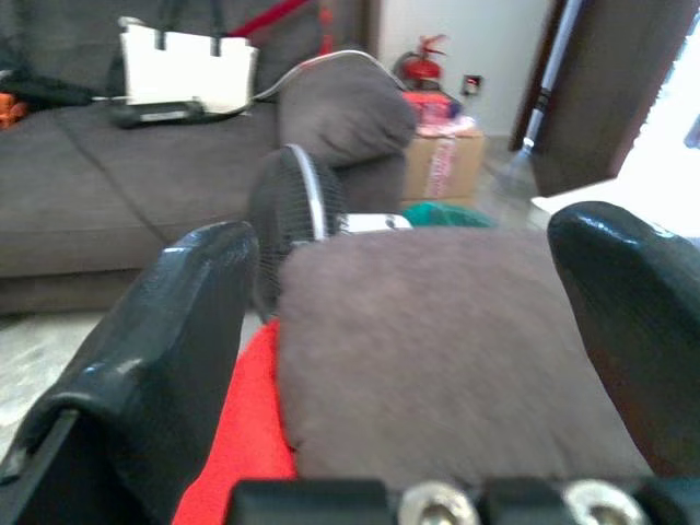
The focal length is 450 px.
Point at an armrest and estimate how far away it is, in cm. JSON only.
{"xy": [343, 109], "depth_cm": 88.4}
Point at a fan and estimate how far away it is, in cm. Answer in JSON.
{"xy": [298, 208], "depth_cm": 64.4}
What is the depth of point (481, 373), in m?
0.40
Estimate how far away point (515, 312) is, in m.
0.43
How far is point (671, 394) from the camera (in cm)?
6.8
